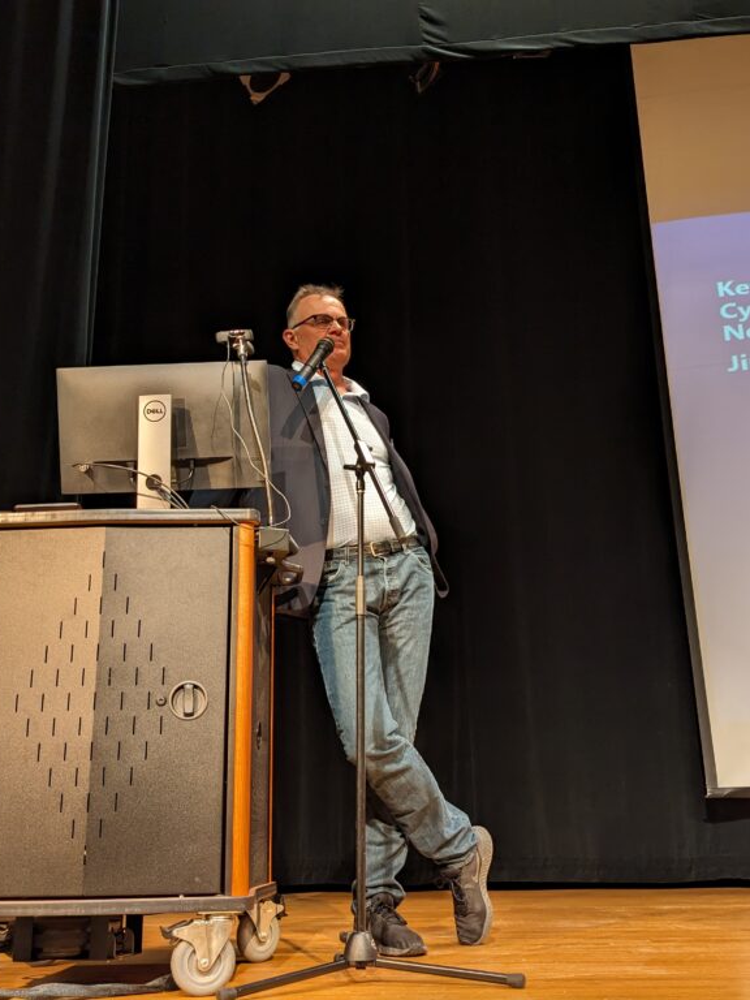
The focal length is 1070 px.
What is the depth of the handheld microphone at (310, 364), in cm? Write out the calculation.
Edges: (332, 339), (293, 388)
Actual size parallel to the image plane ≈ 12.2 cm
Apparent size = √((332 - 293)² + (388 - 339)²) = 63 px
Distance = focal length × actual size / apparent size = 1070 × 12.2 / 63 = 207.2 cm
